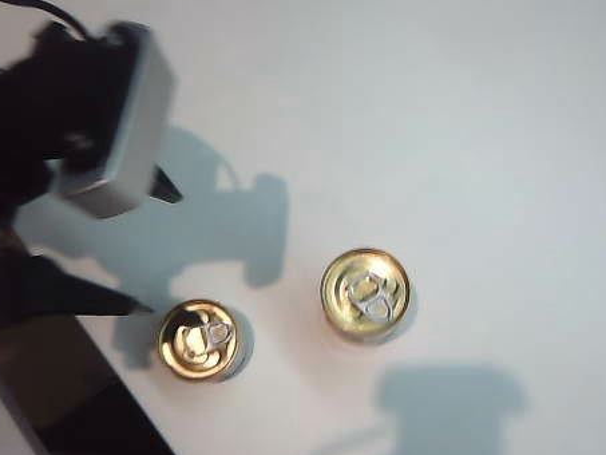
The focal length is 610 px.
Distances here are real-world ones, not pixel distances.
How distant is pixel 232,171 from pixel 199,208? Reply in plain English.
The segment joining pixel 199,208 and pixel 232,171 has a length of 1.4 in.

Between pixel 199,208 and pixel 384,325, what's closest to the camera? Reply in plain English.
Weighing pixel 199,208 against pixel 384,325 for camera distance, the nearer is pixel 384,325.

Find the depth of pixel 316,273. Reply in plain English.
The range from the camera to pixel 316,273 is 17.2 in.

Compute the depth of pixel 218,134 in camera coordinates. Reply in plain English.
From where the picture was taken, pixel 218,134 is about 18.6 in away.

Give me the range from the camera to pixel 232,171. Reply in plain English.
From the viewpoint of this photo, pixel 232,171 is 18.2 in away.

Please verify whether the lens is less than 10 in from pixel 98,12. (yes/no)
No

How much is the distance from pixel 98,12 to pixel 384,325? Reply in plain English.
Pixel 384,325 lies at a distance from pixel 98,12 of about 13.8 in.

